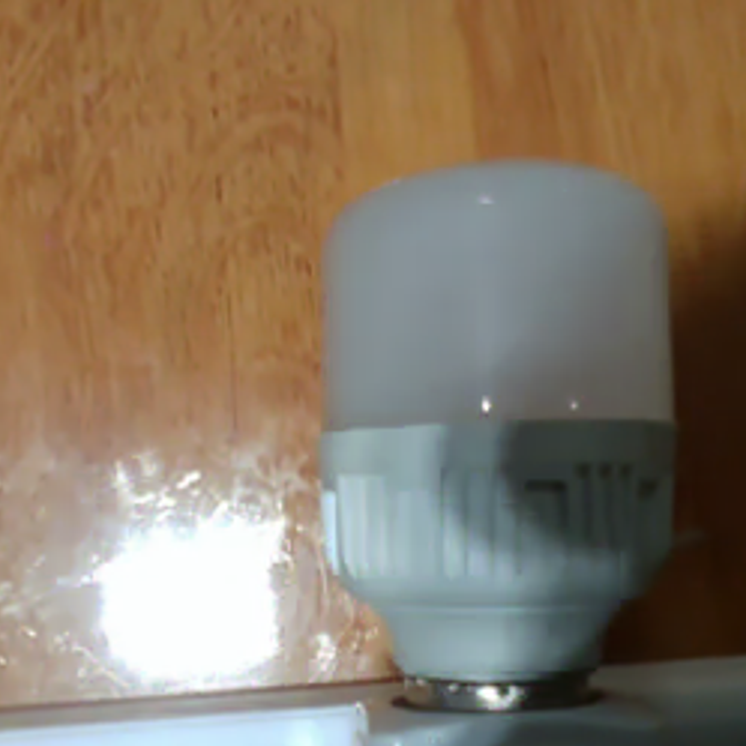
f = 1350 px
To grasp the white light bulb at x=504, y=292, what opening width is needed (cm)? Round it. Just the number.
5

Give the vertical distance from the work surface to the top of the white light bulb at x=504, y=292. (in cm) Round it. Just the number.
10

